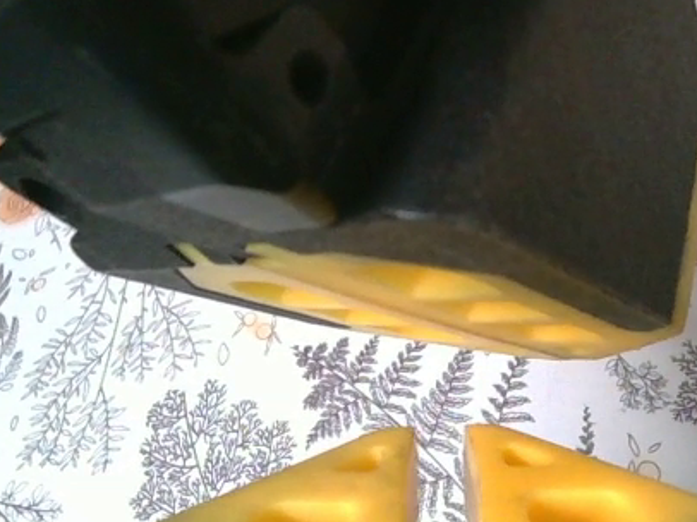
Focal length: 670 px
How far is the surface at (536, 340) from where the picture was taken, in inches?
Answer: 3.0 inches
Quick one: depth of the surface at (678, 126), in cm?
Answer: 6.4 centimeters
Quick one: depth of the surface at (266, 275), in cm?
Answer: 6.2 centimeters
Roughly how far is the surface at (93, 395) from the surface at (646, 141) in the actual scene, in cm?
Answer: 26.2 centimeters
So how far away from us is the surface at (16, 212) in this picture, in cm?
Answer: 34.7 centimeters
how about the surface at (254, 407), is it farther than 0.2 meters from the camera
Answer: yep
